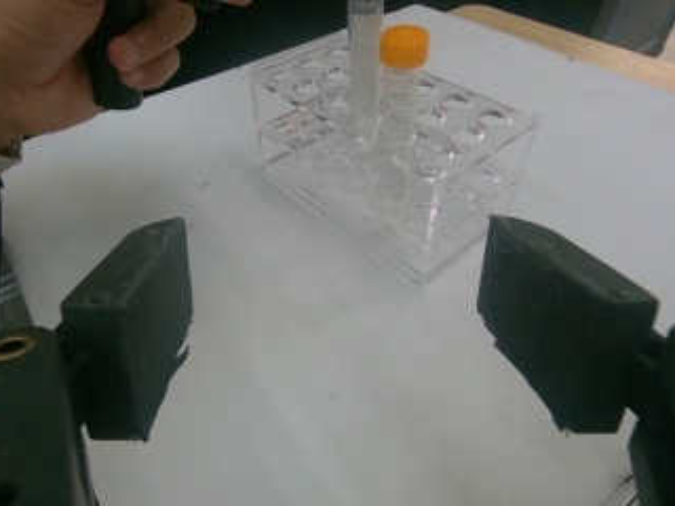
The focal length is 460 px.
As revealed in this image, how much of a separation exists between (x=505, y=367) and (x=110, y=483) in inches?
7.29

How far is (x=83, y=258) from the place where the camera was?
0.274 metres

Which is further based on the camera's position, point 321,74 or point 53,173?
point 53,173

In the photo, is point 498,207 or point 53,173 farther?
point 53,173

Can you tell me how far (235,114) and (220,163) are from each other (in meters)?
0.069

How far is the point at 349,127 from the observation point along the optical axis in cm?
24.9

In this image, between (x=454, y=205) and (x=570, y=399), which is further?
(x=454, y=205)

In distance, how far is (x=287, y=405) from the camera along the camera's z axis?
212 millimetres

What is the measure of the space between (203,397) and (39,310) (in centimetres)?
11.6

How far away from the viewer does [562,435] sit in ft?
0.671

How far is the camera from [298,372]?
22.3cm

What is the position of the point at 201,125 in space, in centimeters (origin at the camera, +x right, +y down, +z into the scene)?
(-11.4, -10.7, 37.7)

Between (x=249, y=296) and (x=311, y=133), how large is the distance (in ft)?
0.359

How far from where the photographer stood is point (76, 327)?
6.7 centimetres

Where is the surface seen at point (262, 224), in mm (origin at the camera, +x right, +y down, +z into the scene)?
(-49, -18, 295)

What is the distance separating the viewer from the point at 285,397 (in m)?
0.214

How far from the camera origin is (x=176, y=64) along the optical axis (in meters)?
0.224

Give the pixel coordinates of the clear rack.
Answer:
[403,159]
